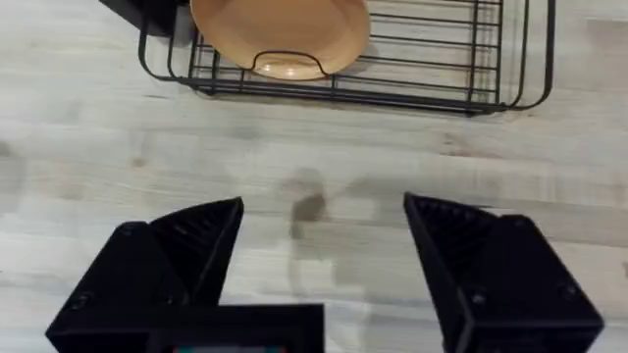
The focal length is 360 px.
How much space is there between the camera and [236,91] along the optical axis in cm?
44.6

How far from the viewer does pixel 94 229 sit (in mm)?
440

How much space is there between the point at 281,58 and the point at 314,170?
139 mm

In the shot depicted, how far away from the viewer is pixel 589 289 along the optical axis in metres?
0.419

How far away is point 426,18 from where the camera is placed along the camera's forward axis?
0.453 meters

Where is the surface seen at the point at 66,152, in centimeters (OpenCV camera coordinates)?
(-31.7, -2.4, 45.1)

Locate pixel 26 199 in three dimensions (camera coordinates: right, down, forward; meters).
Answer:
(-0.364, 0.035, 0.446)

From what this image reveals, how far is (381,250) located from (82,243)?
36.4cm

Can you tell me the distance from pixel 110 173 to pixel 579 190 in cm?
57.2

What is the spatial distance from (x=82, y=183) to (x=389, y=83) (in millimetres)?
401

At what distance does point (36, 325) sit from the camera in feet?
1.413

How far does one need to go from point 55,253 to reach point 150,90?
0.231 m

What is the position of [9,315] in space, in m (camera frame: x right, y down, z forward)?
(-0.373, 0.174, 0.433)

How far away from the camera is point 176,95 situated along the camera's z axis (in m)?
0.453

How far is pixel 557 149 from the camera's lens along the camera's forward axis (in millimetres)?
434

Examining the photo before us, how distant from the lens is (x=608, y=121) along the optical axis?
0.435 m

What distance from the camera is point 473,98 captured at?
0.441 metres

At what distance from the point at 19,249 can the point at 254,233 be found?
29.2cm
